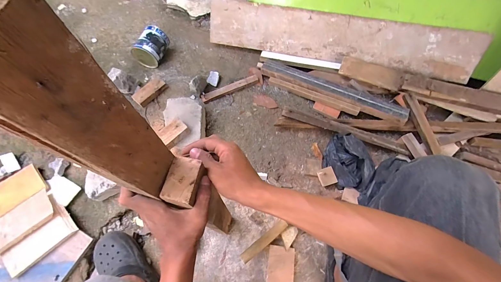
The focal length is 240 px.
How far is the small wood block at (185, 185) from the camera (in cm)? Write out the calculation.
Edge pixels: (191, 158), (174, 205)
Real size ~ 6.6 cm
Size in the image = sqrt((191 - 174)**2 + (205 - 158)**2) = 50 px
Distance = focal length * real size / size in the image = 240 * 6.6 / 50 = 31.7 cm
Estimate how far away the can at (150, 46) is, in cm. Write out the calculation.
Edge pixels: (162, 30), (139, 63)
Real size ~ 16.7 cm
Size in the image = sqrt((162 - 139)**2 + (63 - 30)**2) = 40 px
Distance = focal length * real size / size in the image = 240 * 16.7 / 40 = 100.2 cm
